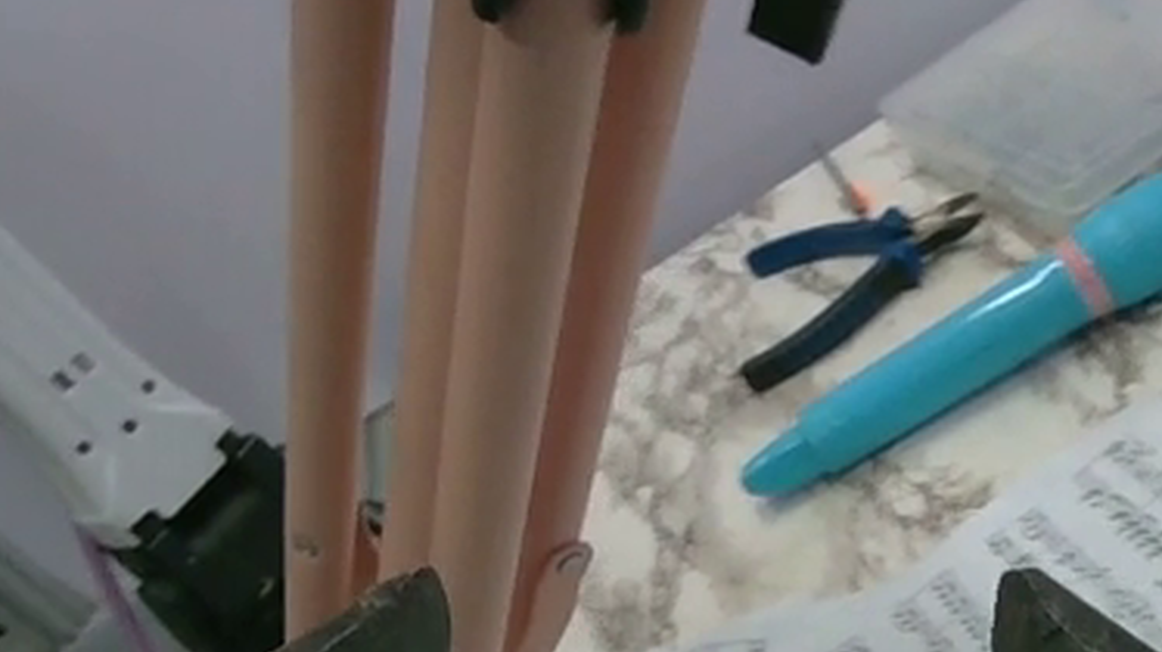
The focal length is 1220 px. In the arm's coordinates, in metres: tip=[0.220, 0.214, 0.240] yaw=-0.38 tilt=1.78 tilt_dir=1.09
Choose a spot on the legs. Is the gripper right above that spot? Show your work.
Legs: at (489, 274)
Spot straight below the gripper: below the image
Gap right in the image ≈ -0.028 m
Gap up in the image ≈ 0.063 m
Image right, in the arm's axes = (cos(yaw), sin(yaw)) = (cos(-0.38), sin(-0.38)) = (0.929, -0.371)
Image up, in the arm's axes = (-sin(yaw), cos(yaw)) = (0.371, 0.929)
Move = gap right × image right + gap up × image up = -0.028 × (0.929, -0.371) + 0.063 × (0.371, 0.929) = (-0.003, 0.069) m
Goal = tip + move = (0.220, 0.214) + (-0.003, 0.069) = (0.217, 0.283) m
Distance to move = √((-0.003)² + 0.069²) = 0.069 m
Lined up (within 0.02 m)? 0.069 ≥ 0.02, so no
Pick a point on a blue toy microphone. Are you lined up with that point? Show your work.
Blue toy microphone: at (1001, 327)
Spot straight below the gripper: below the image
Gap right in the image ≈ 0.024 m
Gap up in the image ≈ 0.335 m
Image right, in the arm's axes = (cos(yaw), sin(yaw)) = (cos(-0.38), sin(-0.38)) = (0.929, -0.371)
Image up, in the arm's axes = (-sin(yaw), cos(yaw)) = (0.371, 0.929)
Move = gap right × image right + gap up × image up = 0.024 × (0.929, -0.371) + 0.335 × (0.371, 0.929) = (0.147, 0.302) m
Goal = tip + move = (0.220, 0.214) + (0.147, 0.302) = (0.367, 0.516) m
Distance to move = √(0.147² + 0.302²) = 0.336 m
Lined up (within 0.02 m)? 0.336 ≥ 0.02, so no
